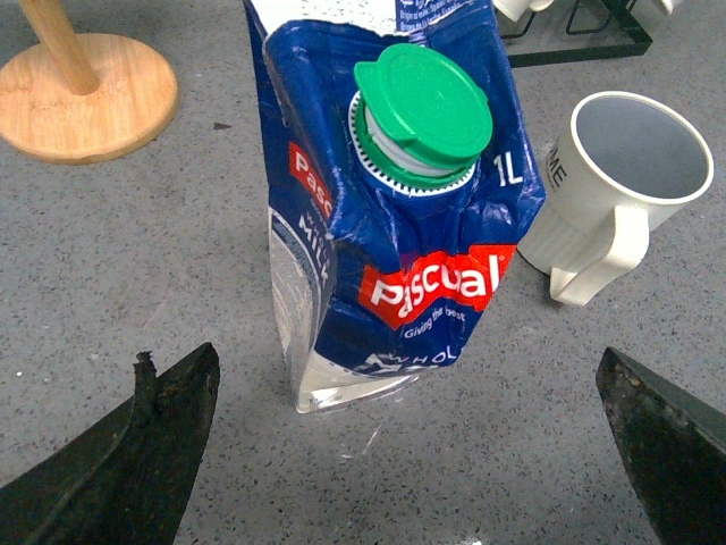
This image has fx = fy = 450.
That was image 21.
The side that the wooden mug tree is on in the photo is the left.
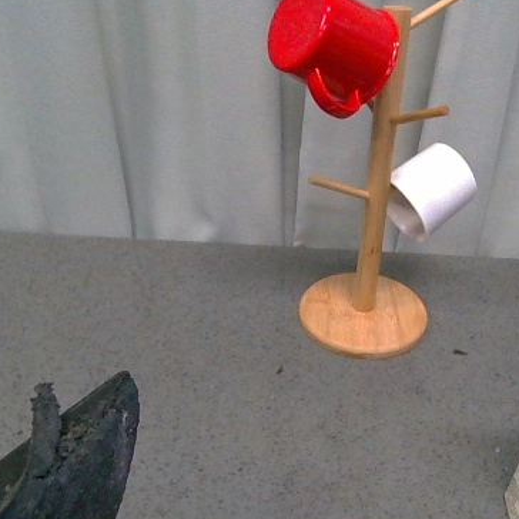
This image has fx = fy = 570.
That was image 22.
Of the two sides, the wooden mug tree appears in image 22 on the right.
